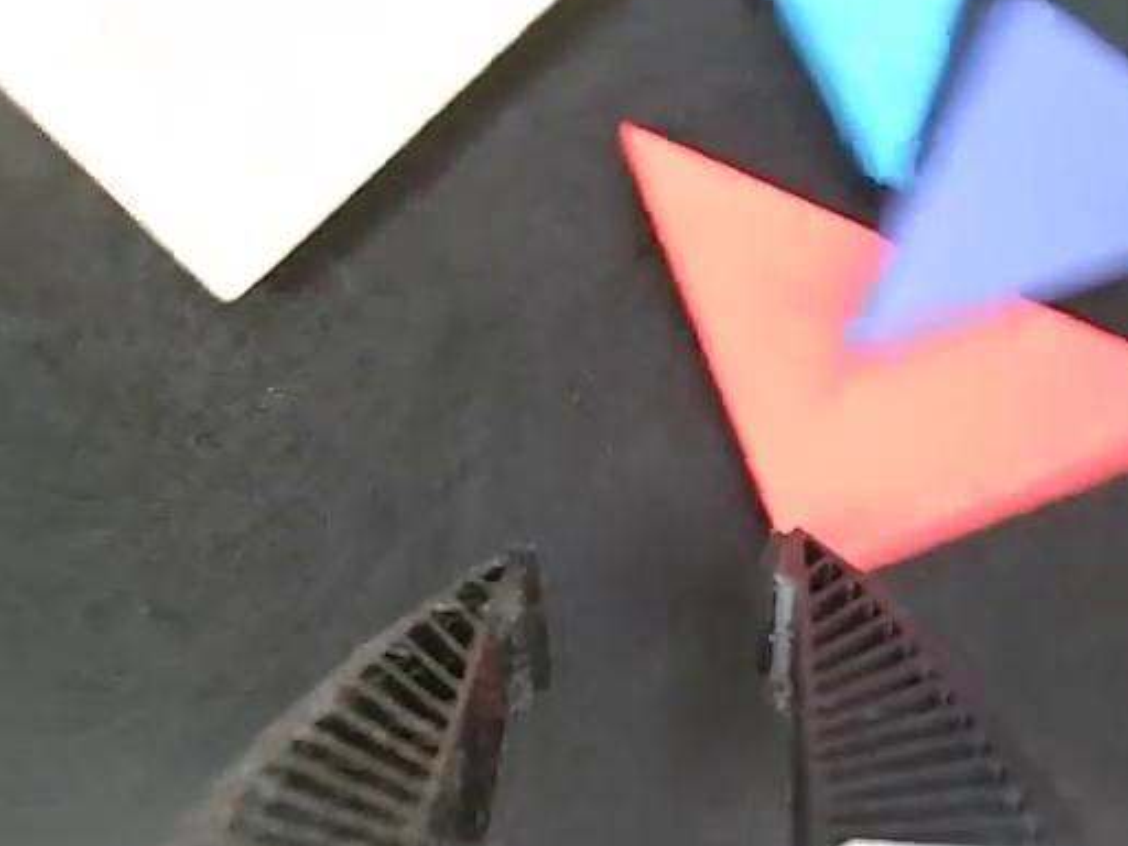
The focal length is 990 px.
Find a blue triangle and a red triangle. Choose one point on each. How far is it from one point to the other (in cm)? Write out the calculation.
Blue triangle: pixel (1069, 177), depth: about 13.8 cm
Red triangle: pixel (893, 457), depth: about 15.2 cm
Gap in the image plane: about 4.4 cm
Depth gap = 15.2 - 13.8 = 1.4 cm
Total distance = sqrt(gap in the image plane^2 + depth gap^2) = sqrt(4.4^2 + 1.4^2) = 4.6 cm
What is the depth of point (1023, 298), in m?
0.146
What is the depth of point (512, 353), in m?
0.146
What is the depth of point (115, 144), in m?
0.130
